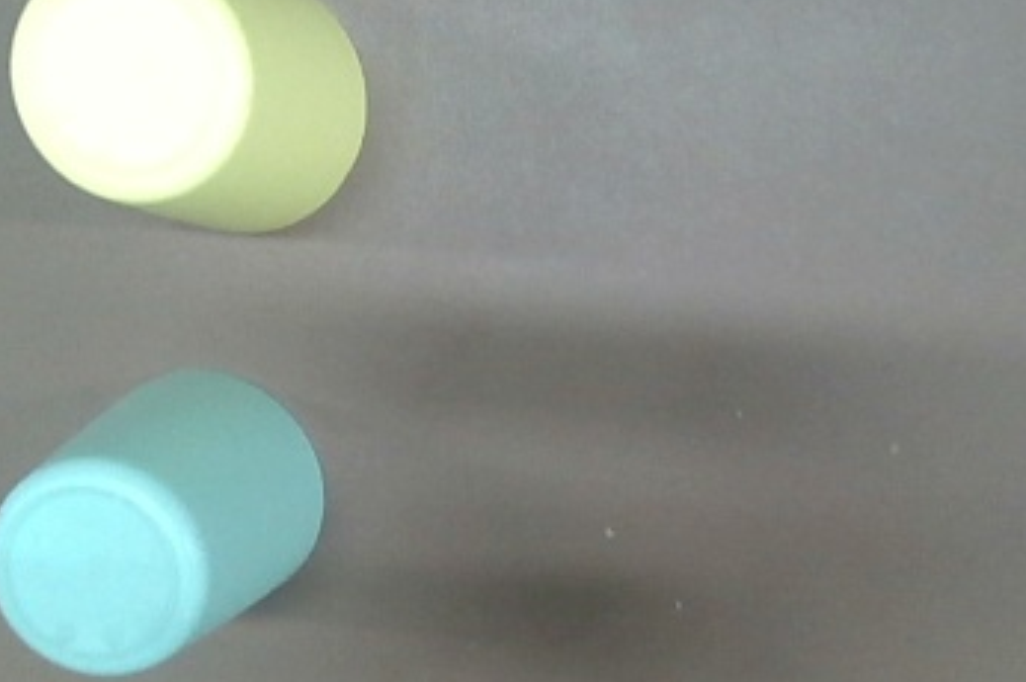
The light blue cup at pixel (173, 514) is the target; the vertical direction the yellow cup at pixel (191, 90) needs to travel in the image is down.
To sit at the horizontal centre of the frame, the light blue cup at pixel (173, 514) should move right.
